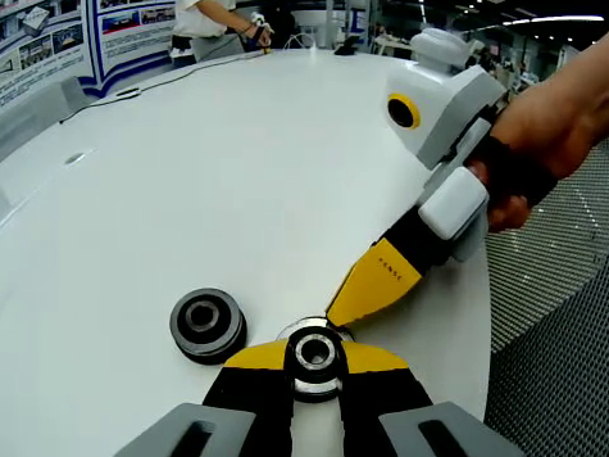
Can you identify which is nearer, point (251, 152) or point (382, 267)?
point (382, 267)

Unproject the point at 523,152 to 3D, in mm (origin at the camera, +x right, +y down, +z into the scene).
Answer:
(128, -43, 116)

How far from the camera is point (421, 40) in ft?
0.398

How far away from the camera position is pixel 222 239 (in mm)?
207

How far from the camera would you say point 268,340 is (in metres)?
0.147

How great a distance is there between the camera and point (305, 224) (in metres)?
0.221

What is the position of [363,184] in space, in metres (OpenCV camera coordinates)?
(0.059, -0.044, 0.265)

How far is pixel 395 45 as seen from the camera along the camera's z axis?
13.778 feet

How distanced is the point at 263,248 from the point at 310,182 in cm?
9.6

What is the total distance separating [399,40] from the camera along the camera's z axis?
433.7 cm

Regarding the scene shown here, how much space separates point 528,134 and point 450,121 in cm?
5.0

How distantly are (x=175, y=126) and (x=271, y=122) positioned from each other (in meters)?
0.171

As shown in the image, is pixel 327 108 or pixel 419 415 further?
pixel 327 108

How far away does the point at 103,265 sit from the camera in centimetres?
18.1

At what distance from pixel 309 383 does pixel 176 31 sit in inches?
66.12

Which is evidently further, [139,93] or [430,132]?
[139,93]

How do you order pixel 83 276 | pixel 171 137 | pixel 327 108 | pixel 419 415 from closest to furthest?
pixel 419 415, pixel 83 276, pixel 171 137, pixel 327 108

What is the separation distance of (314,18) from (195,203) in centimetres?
295.5

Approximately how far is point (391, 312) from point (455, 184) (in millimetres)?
88

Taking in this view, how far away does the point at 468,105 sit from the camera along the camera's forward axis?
0.119m

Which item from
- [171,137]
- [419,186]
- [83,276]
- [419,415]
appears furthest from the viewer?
[171,137]

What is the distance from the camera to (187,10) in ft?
3.278

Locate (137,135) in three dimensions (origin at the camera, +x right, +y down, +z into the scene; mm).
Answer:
(-291, -158, 388)
